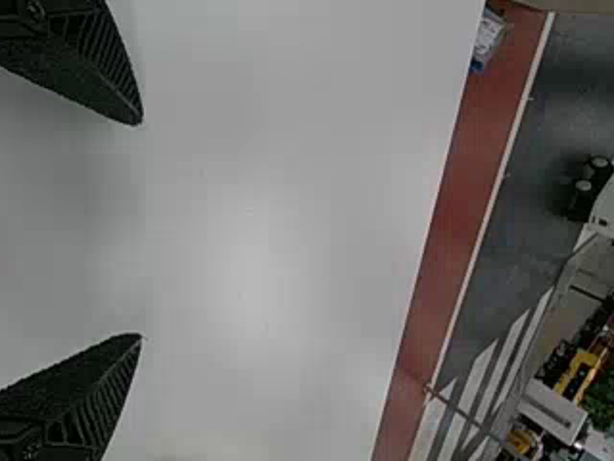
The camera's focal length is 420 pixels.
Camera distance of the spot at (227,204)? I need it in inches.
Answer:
About 9.5 in
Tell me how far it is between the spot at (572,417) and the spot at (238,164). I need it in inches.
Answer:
About 308.2 in
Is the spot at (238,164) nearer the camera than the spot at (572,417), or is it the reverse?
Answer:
The spot at (238,164)
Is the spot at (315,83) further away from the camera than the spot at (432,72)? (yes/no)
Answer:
No
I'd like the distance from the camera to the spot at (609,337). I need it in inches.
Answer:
About 353.0 in
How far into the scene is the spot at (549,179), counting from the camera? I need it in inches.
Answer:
About 142.0 in
